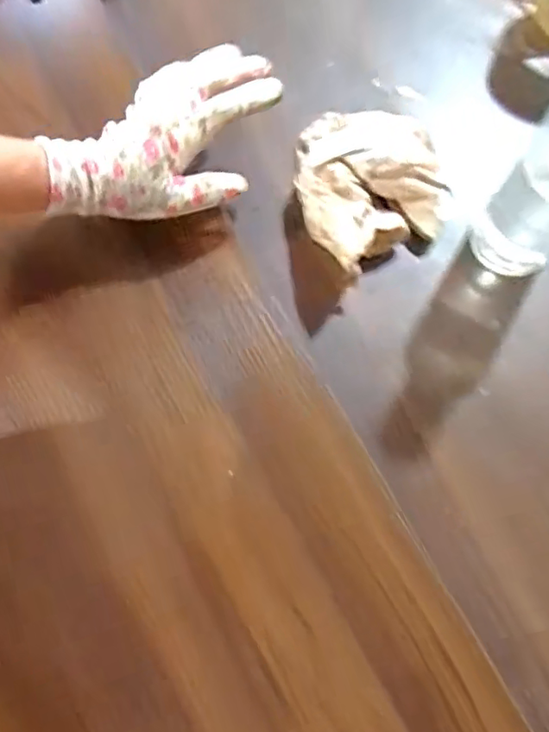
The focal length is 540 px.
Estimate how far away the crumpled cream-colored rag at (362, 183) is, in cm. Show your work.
Endpoints: (357, 111), (357, 274)
Real size ≈ 12.9 cm
Size in the image = 274 − 111 = 163 px
Distance from the camera = focal length × real size ÷ size in the image = 540 × 12.9 ÷ 163 = 42.7 cm
